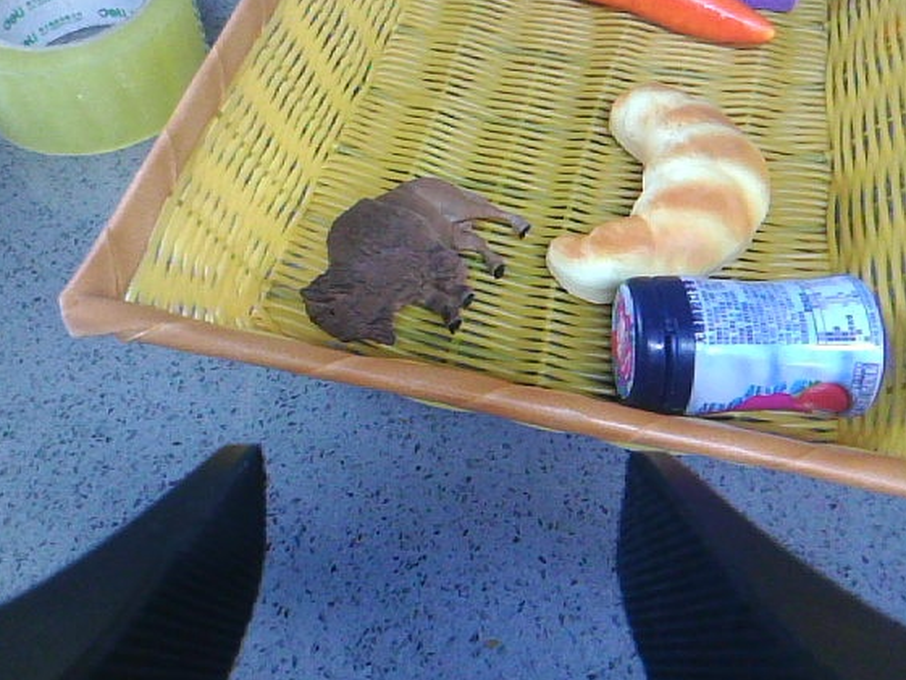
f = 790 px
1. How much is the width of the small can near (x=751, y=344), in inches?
1.7 in
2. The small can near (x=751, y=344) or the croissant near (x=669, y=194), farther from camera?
the croissant
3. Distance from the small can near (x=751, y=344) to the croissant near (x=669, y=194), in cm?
7.3 cm
